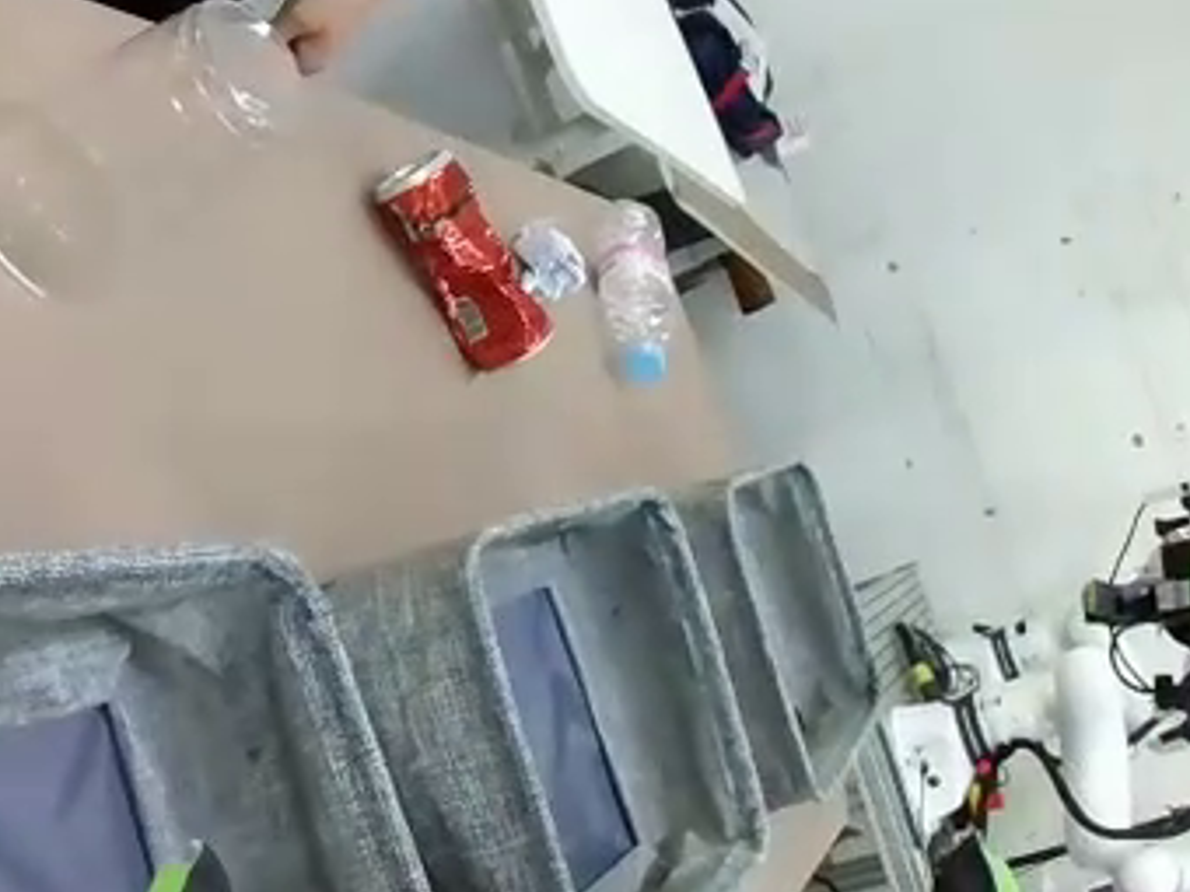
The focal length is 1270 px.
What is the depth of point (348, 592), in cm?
49.2
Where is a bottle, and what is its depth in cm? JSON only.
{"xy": [635, 292], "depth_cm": 96.1}
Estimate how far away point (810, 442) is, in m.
3.777
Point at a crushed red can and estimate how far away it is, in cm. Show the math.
Location: (435, 211)
Edges: (408, 164), (519, 359)
Size in pixels = sqrt((519 - 408)^2 + (359 - 164)^2) = 224 px
Actual size ≈ 12.7 cm
Distance from the camera = focal length * actual size / size in pixels = 1270 * 12.7 / 224 = 72.0 cm
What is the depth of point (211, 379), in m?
0.520
